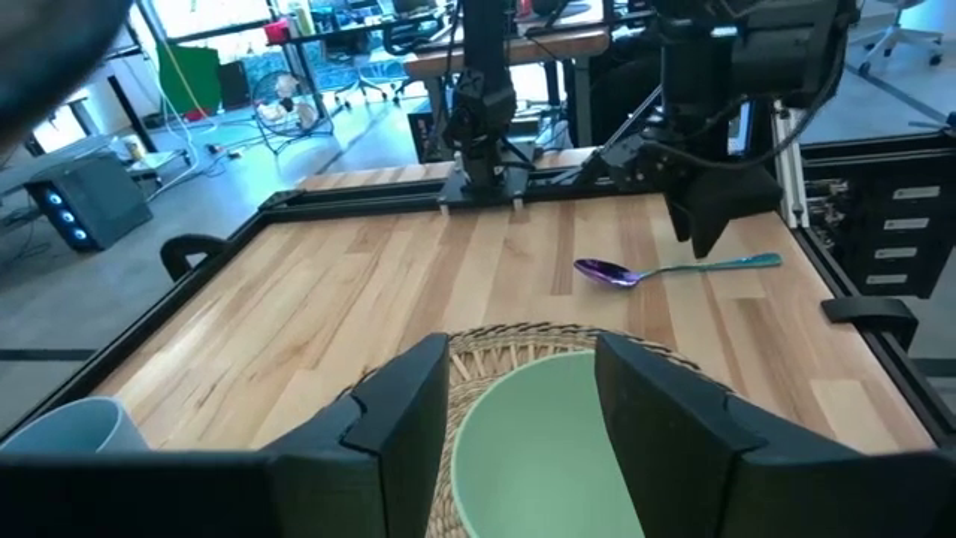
Do I correct left or right to get aligned with the bowl at pixel column 539, row 486? right
Do I correct left or right to get aligned with the spoon? right
Report the depth value at the bowl at pixel column 539, row 486. Answer in centimetres. No need to be exact. Leave out the unit. 32
